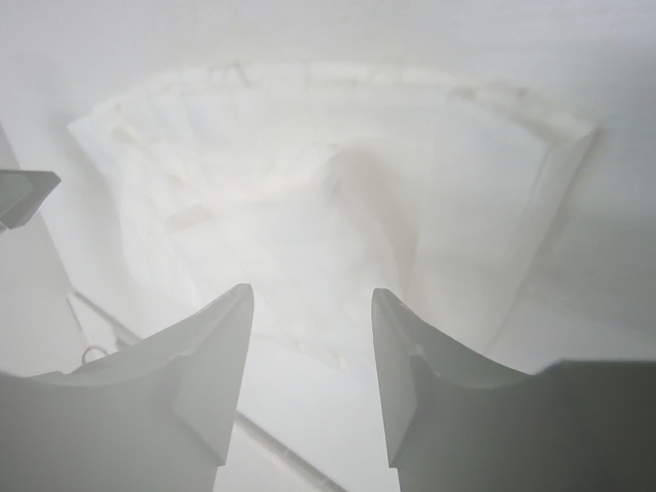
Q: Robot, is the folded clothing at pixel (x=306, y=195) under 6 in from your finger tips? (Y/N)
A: Y
